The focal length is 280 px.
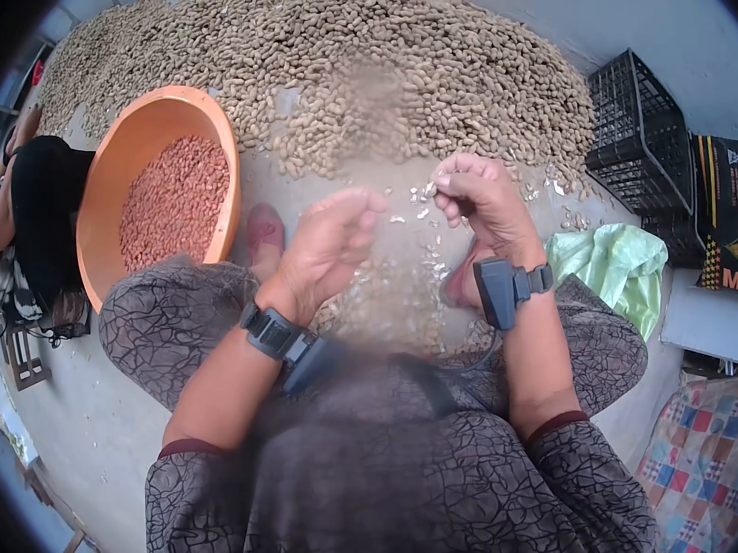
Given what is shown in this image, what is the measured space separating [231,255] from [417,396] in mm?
509

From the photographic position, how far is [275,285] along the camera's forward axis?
0.22 metres

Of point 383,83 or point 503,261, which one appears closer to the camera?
point 503,261

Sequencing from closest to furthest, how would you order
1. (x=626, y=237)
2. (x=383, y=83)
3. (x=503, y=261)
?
(x=503, y=261) → (x=626, y=237) → (x=383, y=83)

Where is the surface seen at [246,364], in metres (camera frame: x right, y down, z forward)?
(-0.101, 0.070, 0.208)

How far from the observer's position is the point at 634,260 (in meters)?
0.40

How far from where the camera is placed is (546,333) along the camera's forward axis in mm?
254

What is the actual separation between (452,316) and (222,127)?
2.018 feet

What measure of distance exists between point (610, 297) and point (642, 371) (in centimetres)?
17.6

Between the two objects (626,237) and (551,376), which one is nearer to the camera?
(551,376)

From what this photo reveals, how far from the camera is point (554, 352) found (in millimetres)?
250

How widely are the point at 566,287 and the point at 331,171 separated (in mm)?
548

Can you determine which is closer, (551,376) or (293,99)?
(551,376)

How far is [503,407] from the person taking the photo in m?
0.32

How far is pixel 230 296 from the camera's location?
328mm

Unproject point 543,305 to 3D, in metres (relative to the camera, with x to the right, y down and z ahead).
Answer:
(0.180, 0.030, 0.253)

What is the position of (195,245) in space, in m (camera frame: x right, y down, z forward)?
(-0.380, -0.068, 0.535)

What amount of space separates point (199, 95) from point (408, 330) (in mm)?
650

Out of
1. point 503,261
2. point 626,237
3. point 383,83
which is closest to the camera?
point 503,261

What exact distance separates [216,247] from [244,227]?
187 millimetres

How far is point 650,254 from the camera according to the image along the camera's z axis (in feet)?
1.26

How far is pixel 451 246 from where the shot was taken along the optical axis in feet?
2.05

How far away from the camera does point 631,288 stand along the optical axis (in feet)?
1.58
